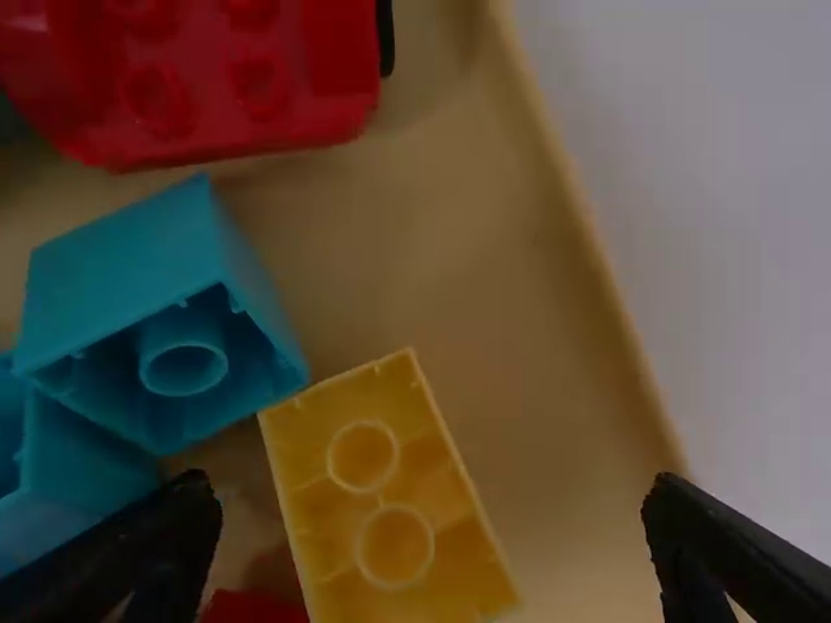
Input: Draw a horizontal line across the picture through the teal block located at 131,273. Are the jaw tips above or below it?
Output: Below.
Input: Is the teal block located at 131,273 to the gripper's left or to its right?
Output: Left.
